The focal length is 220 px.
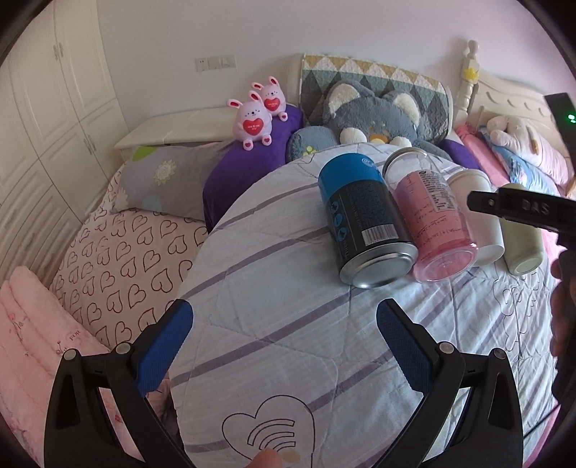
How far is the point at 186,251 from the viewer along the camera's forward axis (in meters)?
0.733

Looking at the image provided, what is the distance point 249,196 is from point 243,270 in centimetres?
10.2

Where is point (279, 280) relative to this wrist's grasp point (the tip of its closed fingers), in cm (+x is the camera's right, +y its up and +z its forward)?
(-0.2, -0.2, 5.3)

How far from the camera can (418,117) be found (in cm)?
66.2

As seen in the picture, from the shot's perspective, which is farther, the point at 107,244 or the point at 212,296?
the point at 107,244

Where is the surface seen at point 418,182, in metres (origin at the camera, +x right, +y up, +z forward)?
(0.126, 0.051, 0.174)

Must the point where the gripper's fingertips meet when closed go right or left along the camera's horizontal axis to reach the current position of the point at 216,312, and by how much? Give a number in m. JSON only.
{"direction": "left", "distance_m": 0.054}

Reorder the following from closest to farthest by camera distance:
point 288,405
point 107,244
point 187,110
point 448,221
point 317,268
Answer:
point 288,405 → point 448,221 → point 317,268 → point 107,244 → point 187,110

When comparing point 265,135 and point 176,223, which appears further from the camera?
point 176,223

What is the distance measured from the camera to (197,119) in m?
1.068

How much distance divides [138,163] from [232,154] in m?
0.636

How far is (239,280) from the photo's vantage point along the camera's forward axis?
0.185m

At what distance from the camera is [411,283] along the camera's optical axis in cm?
17.5

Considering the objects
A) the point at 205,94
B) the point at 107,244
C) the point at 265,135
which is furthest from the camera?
the point at 205,94

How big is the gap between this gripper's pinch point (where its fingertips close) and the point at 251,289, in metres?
0.056

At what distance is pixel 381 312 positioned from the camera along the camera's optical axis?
0.104 metres

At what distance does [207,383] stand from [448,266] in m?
0.219

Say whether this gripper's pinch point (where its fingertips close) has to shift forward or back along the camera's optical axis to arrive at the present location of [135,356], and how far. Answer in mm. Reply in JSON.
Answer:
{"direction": "back", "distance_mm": 71}

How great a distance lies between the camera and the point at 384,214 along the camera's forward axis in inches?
5.92

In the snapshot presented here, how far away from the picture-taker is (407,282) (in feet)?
0.578

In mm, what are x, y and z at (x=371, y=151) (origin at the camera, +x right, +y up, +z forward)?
(137, 133, 308)

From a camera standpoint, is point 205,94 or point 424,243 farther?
point 205,94

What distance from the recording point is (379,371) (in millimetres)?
132

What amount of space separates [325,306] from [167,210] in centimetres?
86.1

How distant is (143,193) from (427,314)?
103.7cm

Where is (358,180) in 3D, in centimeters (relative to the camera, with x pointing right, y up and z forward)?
(6.3, 4.7, 17.3)

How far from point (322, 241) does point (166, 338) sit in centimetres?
16.1
